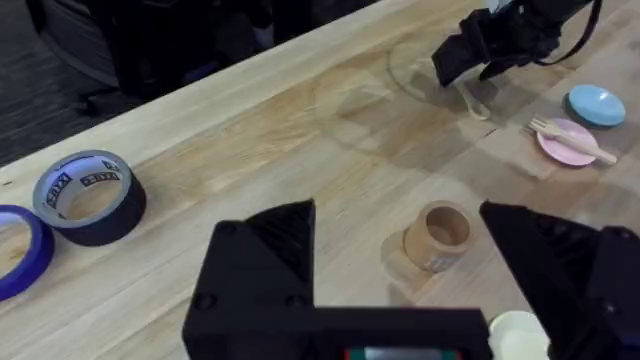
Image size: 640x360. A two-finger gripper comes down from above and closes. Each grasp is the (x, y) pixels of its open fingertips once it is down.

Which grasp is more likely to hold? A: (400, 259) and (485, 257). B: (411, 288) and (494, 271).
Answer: A

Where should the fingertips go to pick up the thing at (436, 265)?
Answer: [[407, 213], [469, 263]]

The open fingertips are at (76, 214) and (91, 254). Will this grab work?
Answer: Yes

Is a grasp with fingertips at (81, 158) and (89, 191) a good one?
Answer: Yes

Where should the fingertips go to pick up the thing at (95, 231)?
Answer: [[116, 186], [141, 169]]

